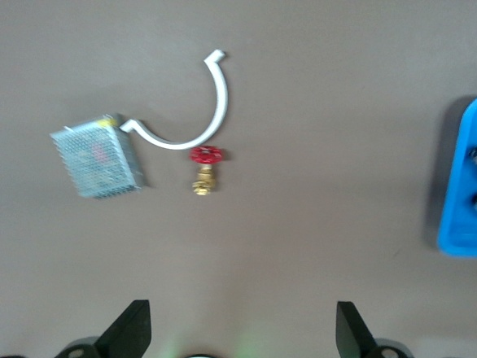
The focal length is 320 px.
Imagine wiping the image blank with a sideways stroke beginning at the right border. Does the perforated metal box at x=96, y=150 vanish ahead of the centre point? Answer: No.
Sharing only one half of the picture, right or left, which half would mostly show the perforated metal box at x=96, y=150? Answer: Left.
